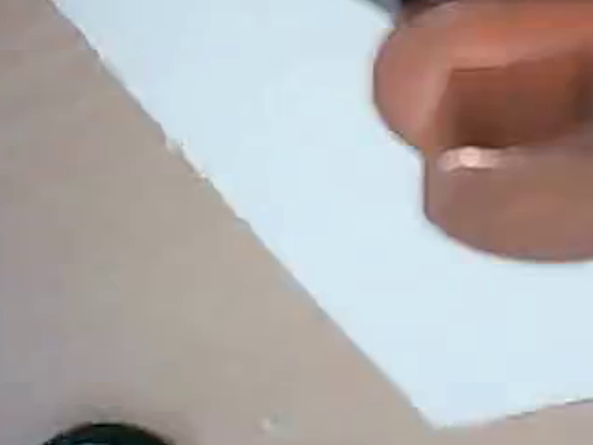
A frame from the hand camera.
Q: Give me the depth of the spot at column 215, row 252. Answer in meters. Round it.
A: Approx. 0.25 meters
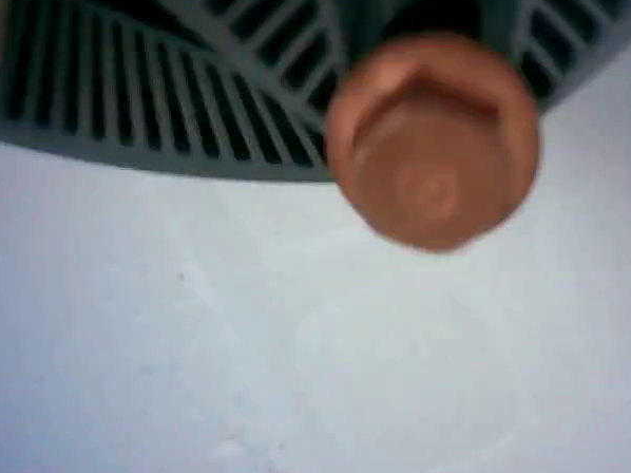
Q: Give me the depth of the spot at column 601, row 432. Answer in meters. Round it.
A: Approx. 0.20 meters
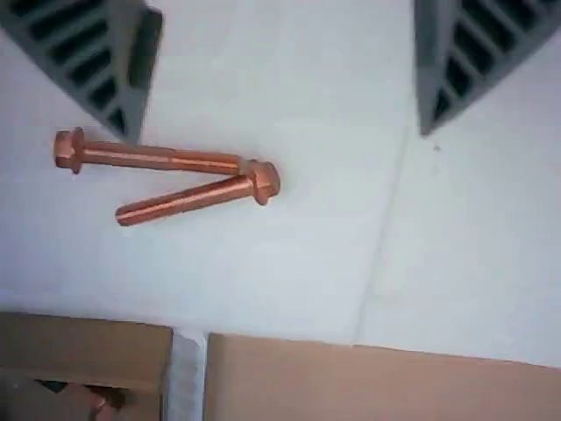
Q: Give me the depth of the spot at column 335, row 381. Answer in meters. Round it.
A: Approx. 0.24 meters
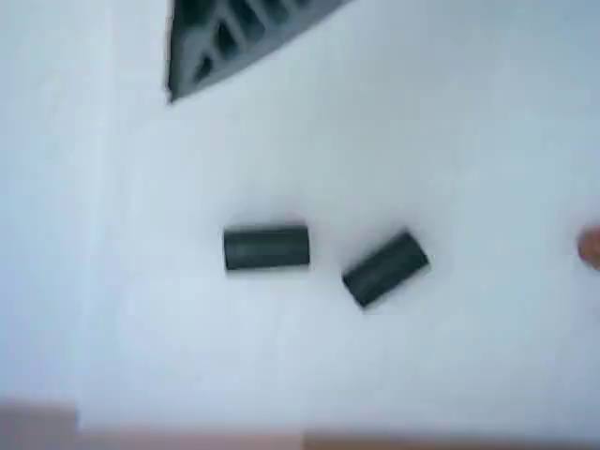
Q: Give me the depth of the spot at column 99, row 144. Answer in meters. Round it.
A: Approx. 0.35 meters
